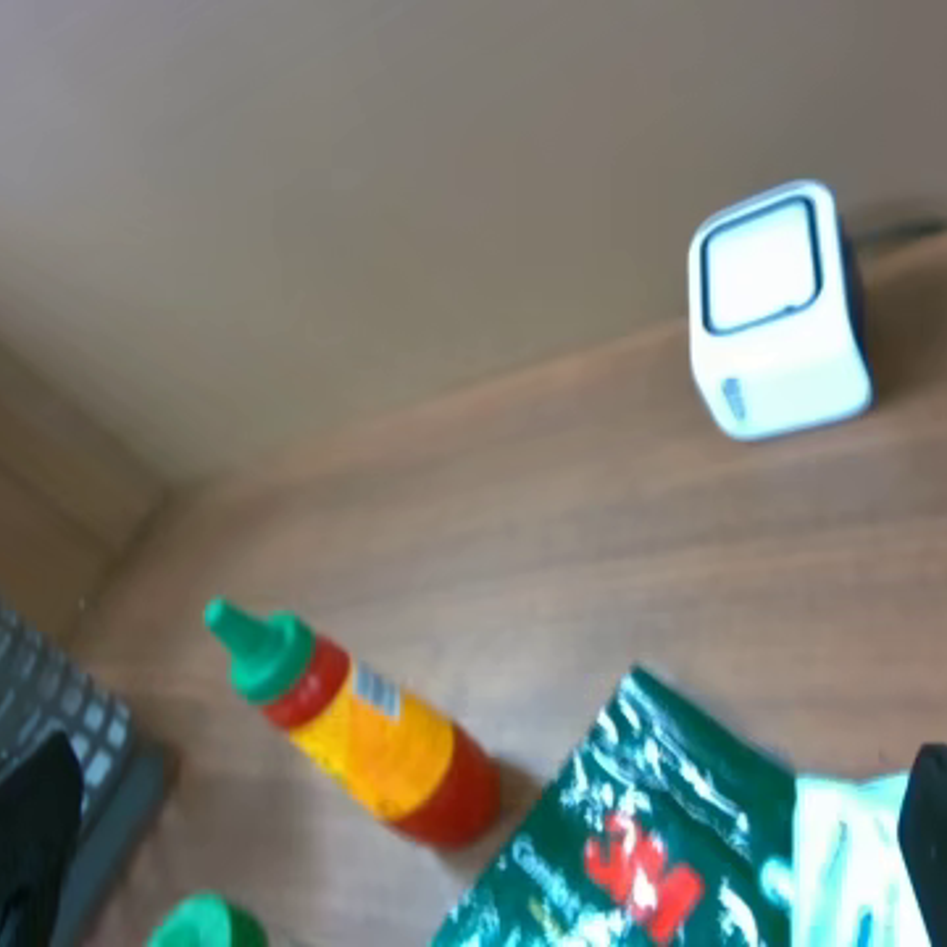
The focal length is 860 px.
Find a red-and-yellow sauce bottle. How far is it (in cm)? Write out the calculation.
Pixel: (356, 729)
Endpoints: (315, 763), (377, 675)
Apparent span = √((377 - 315)² + (763 - 675)²) = 108 px
Actual span ≈ 4.9 cm
Distance from the camera = focal length × actual span / apparent span = 860 × 4.9 / 108 = 39.0 cm
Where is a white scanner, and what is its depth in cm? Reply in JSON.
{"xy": [787, 314], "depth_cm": 47.2}
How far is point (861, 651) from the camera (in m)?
0.382
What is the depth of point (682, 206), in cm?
59.0
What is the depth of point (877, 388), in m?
0.487
